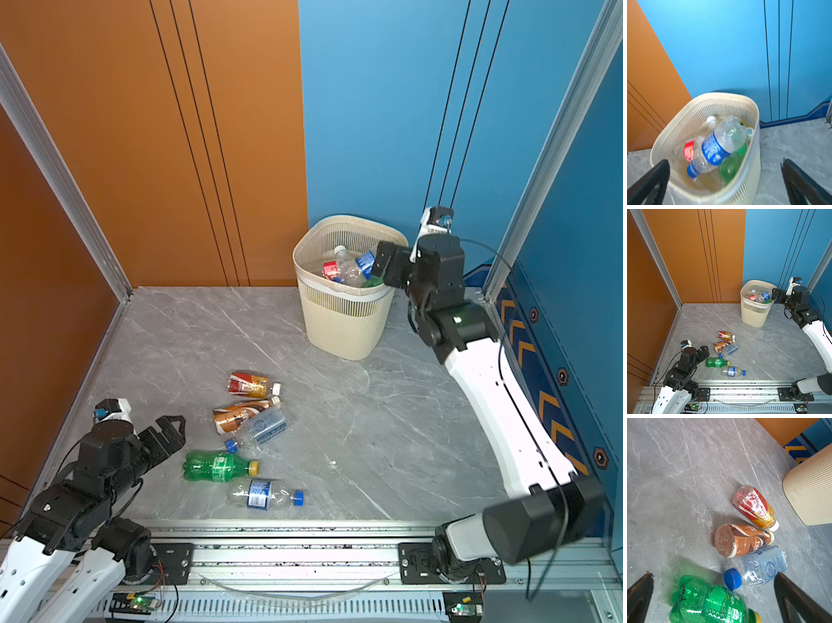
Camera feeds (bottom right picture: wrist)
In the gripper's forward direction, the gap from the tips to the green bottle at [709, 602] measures 4.1 centimetres.
